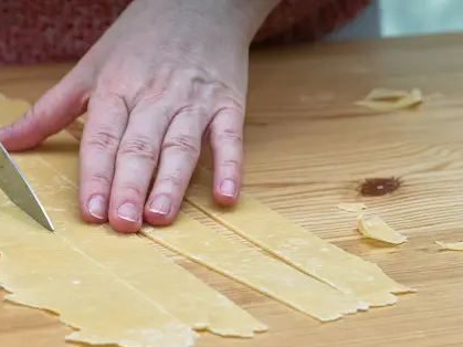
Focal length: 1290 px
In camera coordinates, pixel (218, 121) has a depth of 90 centimetres.
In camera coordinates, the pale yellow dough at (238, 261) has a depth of 77 centimetres.
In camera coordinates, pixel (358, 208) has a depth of 84 centimetres.
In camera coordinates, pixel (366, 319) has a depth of 72 centimetres.
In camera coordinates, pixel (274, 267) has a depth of 77 centimetres.
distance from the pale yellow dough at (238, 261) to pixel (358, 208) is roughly 11 centimetres
